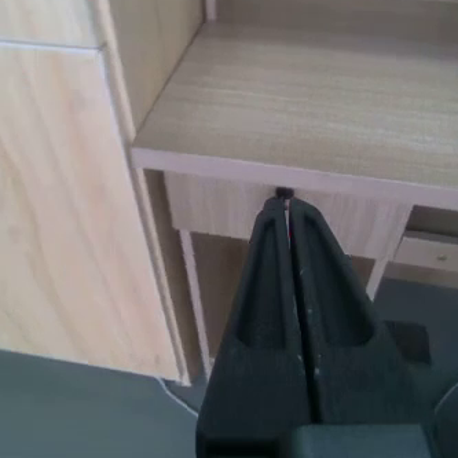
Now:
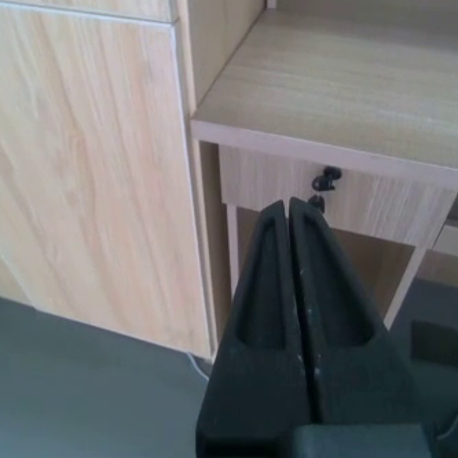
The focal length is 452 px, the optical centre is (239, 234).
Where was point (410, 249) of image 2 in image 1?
[371, 262]
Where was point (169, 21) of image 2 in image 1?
[95, 46]
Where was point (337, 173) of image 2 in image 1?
[289, 194]
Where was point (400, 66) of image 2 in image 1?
[347, 75]
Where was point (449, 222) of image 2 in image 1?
[406, 233]
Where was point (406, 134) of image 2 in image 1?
[356, 148]
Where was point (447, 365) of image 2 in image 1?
[418, 361]
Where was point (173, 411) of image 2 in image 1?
[146, 440]
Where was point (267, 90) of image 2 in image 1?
[211, 109]
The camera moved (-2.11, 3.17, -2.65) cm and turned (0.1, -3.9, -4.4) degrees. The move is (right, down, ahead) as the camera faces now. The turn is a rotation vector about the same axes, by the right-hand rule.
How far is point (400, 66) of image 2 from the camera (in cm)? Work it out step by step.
Same point in image 1: (347, 75)
Lens distortion: small
Corrected for the turn = (347, 75) rotated by (-0.1, 3.9, 4.4) degrees = (392, 83)
Shift in y = 83 - 66 = 17 px
Pixels from centre = 83 - 234 = -151 px
Depth = (focal length · move down - pixels from centre · move ahead) / shift = (452 · 3.17 - (-151) · (-2.65)) / 17 = (1432.84 - 400.15) / 17 = 1032.69 / 17 = 60.7 cm
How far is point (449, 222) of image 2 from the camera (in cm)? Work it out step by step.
Same point in image 1: (406, 233)
Lens distortion: small
Corrected for the turn = (406, 233) rotated by (-0.1, 3.9, 4.4) degrees = (441, 248)
Shift in y = 248 - 222 = 26 px
Pixels from centre = 248 - 234 = 14 px
Depth = (focal length · move down - pixels from centre · move ahead) / shift = (452 · 3.17 - 14 · (-2.65)) / 26 = (1432.84 - (-37.1)) / 26 = 1469.94 / 26 = 56.5 cm
